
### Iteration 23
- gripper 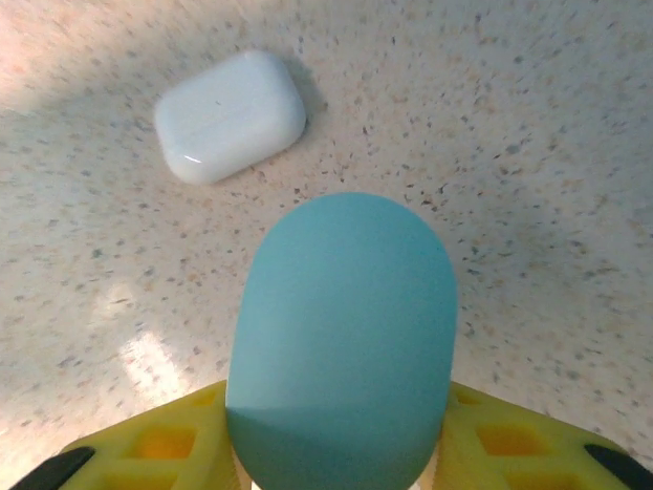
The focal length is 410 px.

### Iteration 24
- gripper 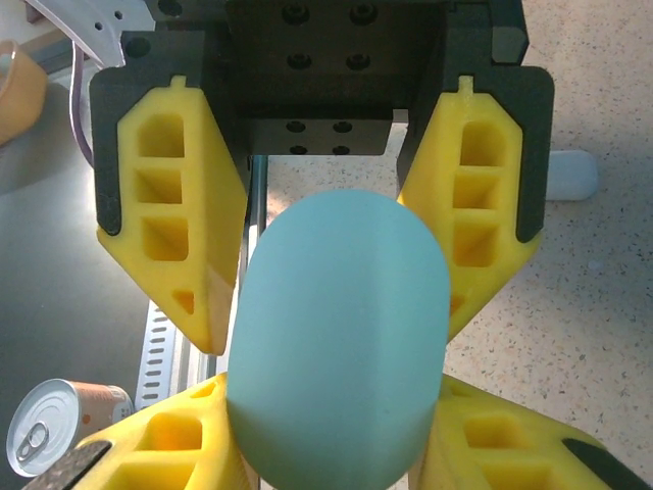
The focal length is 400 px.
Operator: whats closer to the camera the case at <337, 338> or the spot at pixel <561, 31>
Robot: The case at <337, 338>.
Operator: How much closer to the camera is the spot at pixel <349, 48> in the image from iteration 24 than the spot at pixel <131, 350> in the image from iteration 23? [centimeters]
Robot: 6.0 cm.
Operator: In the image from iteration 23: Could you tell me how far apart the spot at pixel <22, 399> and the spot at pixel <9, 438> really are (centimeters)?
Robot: About 1.6 cm.
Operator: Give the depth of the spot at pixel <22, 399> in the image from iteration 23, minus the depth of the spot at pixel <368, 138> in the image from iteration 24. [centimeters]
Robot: 2.9 cm.
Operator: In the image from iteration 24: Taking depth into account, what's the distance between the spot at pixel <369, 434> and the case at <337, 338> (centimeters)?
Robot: About 1.8 cm.
